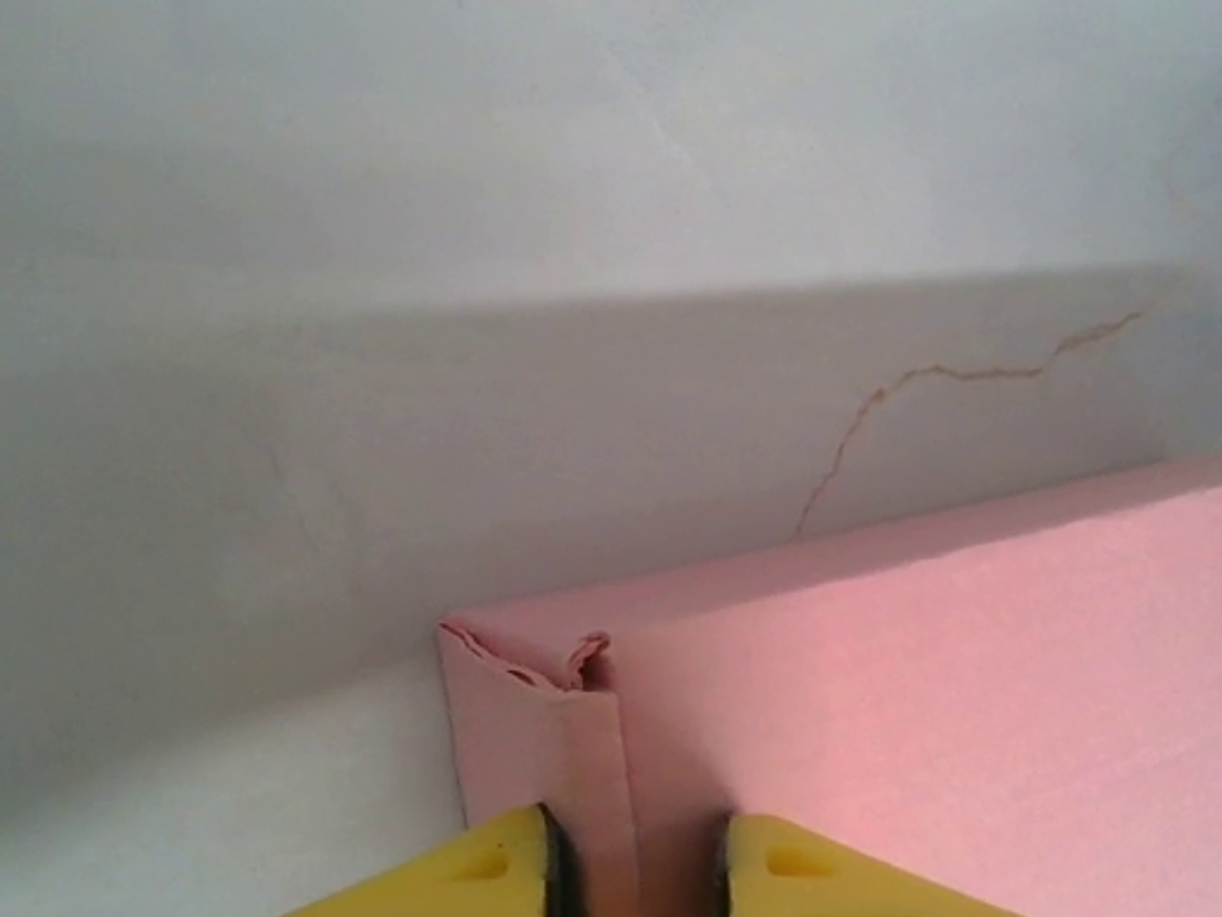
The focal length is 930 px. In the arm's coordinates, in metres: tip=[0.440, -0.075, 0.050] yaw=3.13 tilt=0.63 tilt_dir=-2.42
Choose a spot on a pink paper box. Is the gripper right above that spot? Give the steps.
Pink paper box: pixel (1090, 700)
Going straight down, the gripper lands at: (642, 866)
Error right in the image ≈ 0.058 m
Error up in the image ≈ 0.011 m
Image right, in the arm's axes = (cos(yaw), sin(yaw)) = (cos(3.13), sin(3.13)) = (-1.000, 0.012)
Image up, in the arm's axes = (-sin(yaw), cos(yaw)) = (-0.012, -1.000)
Move = error right · image right + error up · image up = 0.058 · (-1.000, 0.012) + 0.011 · (-0.012, -1.000) = (-0.058, -0.010) m
Target = tip + move = (0.440, -0.075) + (-0.058, -0.010) = (0.382, -0.085) m
Length of the move = √((-0.058)² + (-0.010)²) = 0.059 m
Lined up (within 0.02 m)? 0.059 ≥ 0.02, so no
